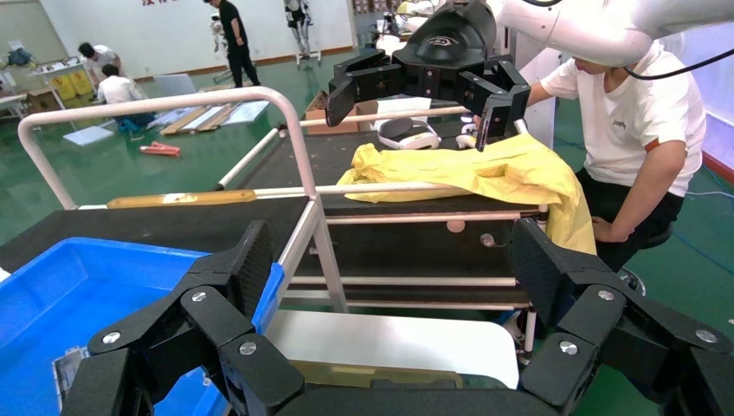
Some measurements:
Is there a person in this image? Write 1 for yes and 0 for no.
1
